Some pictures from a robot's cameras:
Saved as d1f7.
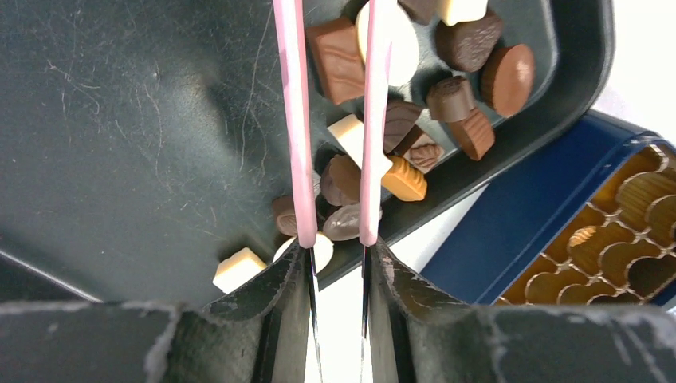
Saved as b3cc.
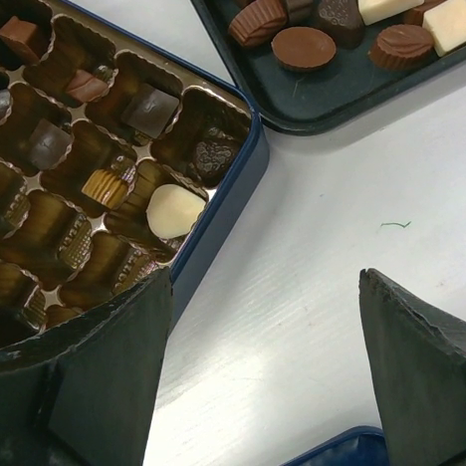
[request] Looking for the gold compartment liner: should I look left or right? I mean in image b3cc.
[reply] left
